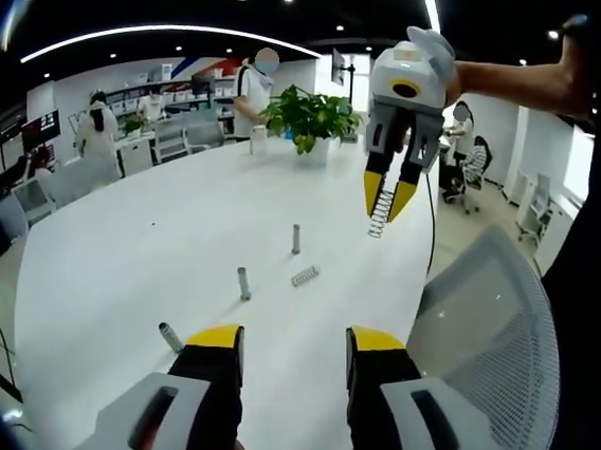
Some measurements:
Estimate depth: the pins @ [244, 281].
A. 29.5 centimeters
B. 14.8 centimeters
A
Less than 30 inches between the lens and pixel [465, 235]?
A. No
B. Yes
A
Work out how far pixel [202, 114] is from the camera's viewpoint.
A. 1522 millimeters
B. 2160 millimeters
B
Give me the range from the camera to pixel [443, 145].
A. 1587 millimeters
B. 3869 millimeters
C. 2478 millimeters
C
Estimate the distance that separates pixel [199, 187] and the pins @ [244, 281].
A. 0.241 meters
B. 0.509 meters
B
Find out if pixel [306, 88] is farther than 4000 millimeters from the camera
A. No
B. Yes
B
